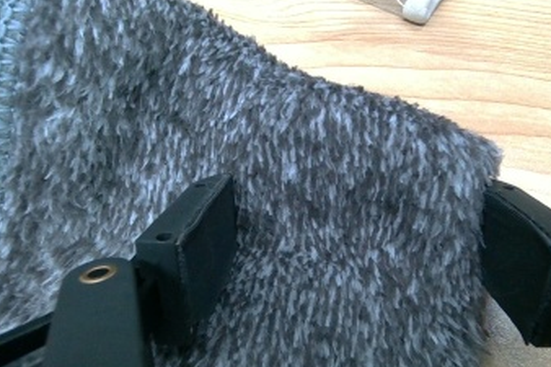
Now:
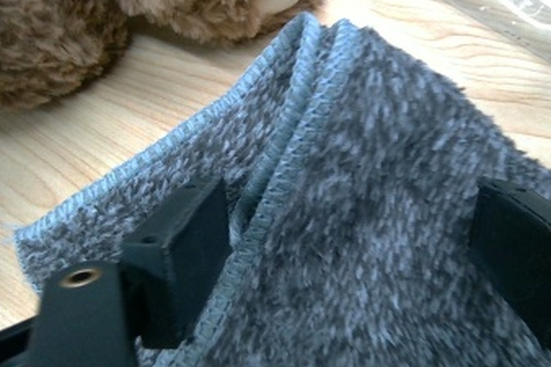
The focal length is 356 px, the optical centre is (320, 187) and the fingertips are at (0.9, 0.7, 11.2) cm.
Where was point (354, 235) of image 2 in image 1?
[118, 178]
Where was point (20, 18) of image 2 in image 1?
out of view
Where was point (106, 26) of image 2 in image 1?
out of view
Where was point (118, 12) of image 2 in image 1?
out of view
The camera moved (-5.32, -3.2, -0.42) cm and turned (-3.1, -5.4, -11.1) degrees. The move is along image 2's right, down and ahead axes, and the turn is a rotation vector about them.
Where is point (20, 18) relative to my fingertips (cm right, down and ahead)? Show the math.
Match in image 1: out of view, so can't triangulate
Estimated depth ≈ 13.1 cm
Right of the camera ≈ -11.2 cm
Down from the camera ≈ -6.3 cm
Offset = (right, down, depth) − fingertips = (-11.2, -6.3, 13.1) − (0.9, 0.7, 11.2) = (-12.1, -7.0, 1.9) cm
Would the fingertips close on that exact spot? no
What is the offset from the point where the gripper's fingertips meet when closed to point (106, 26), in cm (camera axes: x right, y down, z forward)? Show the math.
Match in image 1: out of view, so can't triangulate
Estimated depth ≈ 15.5 cm
Right of the camera = (x − centre x) × depth / focal length = (106 − 320) × 15.5 / 356 = -9.3 cm
Down from the camera = (y − centre y) × depth / focal length = (26 − 187) × 15.5 / 356 = -7.0 cm
Offset = (right, down, depth) − fingertips = (-9.3, -7.0, 15.5) − (0.9, 0.7, 11.2) = (-10.2, -7.7, 4.3) cm
Would the fingertips close on that exact spot? no
